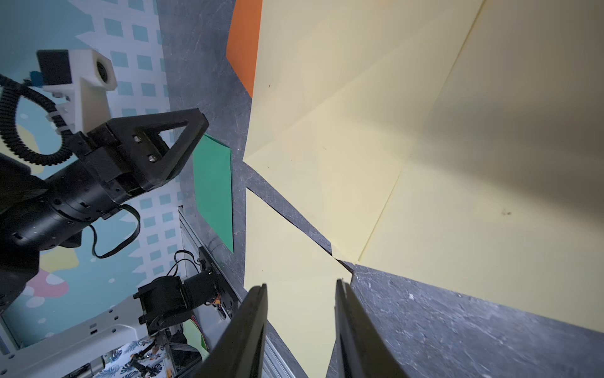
In its own frame, the gripper should go toward the pale yellow sheet at [355, 63] by 1.6in to the right and 3.6in up.
Only counting the approach direction, the pale yellow sheet at [355, 63] is forward of the fingertip plane by 4.4in.
In the pointing direction, the distance still to close between the jaws and the green paper at [210, 154] is 12.3in.
Relative to the end effector, the green paper at [210, 154] falls on the left.
